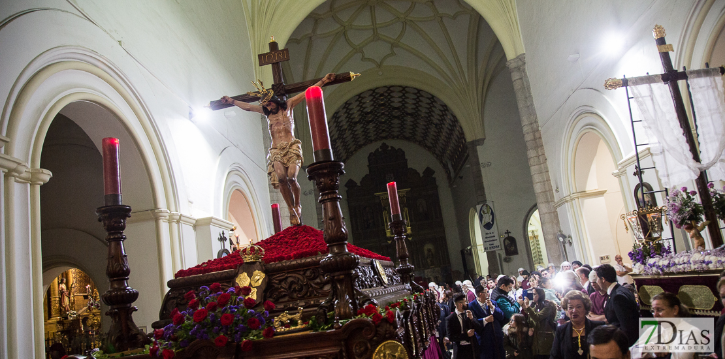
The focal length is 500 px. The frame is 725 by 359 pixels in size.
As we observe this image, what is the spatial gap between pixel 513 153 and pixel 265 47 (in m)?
10.0

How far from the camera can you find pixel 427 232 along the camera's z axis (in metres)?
28.2

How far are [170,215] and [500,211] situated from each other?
14.1 meters

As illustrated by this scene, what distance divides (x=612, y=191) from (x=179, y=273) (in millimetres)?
10366

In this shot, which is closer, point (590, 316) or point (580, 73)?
point (590, 316)

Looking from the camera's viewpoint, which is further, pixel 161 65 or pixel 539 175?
pixel 539 175

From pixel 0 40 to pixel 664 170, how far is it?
6.60m

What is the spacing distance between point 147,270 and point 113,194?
3.36 meters

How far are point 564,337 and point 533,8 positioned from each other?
926 cm

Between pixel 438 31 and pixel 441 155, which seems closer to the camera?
pixel 438 31

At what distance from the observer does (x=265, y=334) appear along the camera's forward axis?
2096 millimetres

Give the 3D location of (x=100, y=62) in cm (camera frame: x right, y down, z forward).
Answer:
(-264, -118, 507)

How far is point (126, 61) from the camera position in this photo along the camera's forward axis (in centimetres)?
560

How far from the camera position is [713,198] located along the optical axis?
16.5 ft

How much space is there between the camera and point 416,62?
18594mm

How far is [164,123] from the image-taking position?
6.33 meters

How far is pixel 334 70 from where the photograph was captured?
17609 millimetres

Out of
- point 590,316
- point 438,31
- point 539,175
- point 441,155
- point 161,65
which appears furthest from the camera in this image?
point 441,155

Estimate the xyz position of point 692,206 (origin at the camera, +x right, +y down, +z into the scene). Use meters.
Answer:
(3.22, 0.26, 4.91)

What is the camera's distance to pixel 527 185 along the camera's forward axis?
18109 mm

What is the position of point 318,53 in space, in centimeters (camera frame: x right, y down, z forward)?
(-148, -424, 1689)

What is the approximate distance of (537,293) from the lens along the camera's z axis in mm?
4930

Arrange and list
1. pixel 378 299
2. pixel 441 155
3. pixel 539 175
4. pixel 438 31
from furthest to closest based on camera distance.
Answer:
1. pixel 441 155
2. pixel 438 31
3. pixel 539 175
4. pixel 378 299
